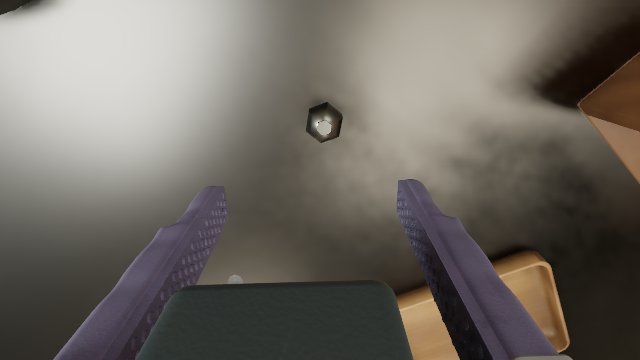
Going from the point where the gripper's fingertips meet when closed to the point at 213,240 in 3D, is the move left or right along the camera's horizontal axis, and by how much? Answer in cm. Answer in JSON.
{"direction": "left", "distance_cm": 4.0}

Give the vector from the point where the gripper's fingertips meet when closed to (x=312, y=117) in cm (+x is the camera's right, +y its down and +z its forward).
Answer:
(-0.1, -4.9, 5.7)

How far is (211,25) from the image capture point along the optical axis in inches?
8.62

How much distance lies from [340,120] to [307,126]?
22 mm

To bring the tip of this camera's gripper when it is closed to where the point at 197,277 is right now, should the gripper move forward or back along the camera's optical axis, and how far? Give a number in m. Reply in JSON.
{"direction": "back", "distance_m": 0.041}

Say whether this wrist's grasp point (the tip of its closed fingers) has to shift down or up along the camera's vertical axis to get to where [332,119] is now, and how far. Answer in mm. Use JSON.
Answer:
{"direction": "up", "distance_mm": 47}

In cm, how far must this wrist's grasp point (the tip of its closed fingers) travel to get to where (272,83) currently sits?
10.0

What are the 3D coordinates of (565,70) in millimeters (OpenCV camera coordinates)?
(158, -71, 228)

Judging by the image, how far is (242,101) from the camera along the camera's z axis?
0.777 ft

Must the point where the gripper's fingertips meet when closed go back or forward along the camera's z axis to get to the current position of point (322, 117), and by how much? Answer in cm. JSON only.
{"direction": "forward", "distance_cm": 5.5}

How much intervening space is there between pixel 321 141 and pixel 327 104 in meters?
0.024

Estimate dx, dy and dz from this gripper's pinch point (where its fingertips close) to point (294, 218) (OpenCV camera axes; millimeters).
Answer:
(-16, 21, 103)

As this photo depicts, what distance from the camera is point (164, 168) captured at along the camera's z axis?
25.6 cm

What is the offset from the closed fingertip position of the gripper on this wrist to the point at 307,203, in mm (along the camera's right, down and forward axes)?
(-5, 9, 98)

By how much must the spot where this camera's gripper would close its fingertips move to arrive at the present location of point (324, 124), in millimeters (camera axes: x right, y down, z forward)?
(7, -44, 54)

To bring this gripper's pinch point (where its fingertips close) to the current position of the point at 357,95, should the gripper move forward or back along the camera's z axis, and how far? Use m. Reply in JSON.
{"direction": "forward", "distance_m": 0.067}

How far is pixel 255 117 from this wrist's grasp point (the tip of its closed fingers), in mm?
98

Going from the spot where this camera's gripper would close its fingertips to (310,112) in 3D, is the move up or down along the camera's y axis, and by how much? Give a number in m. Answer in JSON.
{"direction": "up", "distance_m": 0.052}

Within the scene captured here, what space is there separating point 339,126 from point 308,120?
0.067 feet

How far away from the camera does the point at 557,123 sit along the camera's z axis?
242 mm
